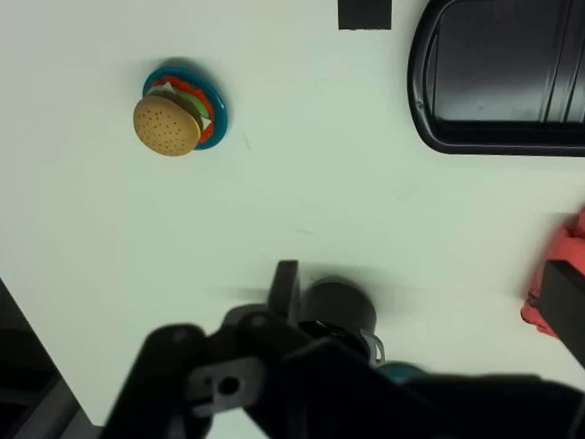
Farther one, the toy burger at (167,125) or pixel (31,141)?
pixel (31,141)
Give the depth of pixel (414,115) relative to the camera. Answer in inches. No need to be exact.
17 in
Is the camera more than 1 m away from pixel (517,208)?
no
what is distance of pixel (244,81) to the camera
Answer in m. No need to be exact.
0.48 m
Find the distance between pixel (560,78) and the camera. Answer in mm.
394 mm
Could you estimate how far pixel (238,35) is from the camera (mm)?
458 mm
